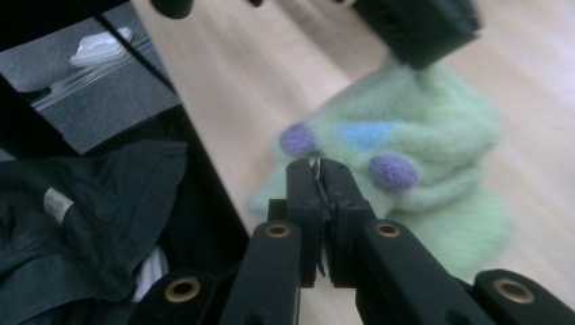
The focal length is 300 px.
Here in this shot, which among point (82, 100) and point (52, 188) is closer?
point (52, 188)

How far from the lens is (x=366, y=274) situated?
0.066 meters

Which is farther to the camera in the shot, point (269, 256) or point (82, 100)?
point (82, 100)

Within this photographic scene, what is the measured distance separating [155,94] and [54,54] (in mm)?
581

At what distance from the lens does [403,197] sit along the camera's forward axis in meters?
0.118

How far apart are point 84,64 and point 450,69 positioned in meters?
1.380

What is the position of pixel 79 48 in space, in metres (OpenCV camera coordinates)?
(-0.837, -0.462, 1.179)

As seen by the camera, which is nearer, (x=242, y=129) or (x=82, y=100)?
(x=242, y=129)

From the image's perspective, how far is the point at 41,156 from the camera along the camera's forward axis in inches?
15.78

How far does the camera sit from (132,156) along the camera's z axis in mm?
300

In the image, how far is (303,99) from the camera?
194 mm

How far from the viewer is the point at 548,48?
183mm

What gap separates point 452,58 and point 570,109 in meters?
0.068

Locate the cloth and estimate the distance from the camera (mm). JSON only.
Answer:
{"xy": [422, 142], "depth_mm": 128}

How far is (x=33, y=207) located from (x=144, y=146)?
0.109 metres

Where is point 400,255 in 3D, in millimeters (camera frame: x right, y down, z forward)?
(23, 19, 61)

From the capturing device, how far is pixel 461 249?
0.141m

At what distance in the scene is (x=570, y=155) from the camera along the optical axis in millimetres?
153
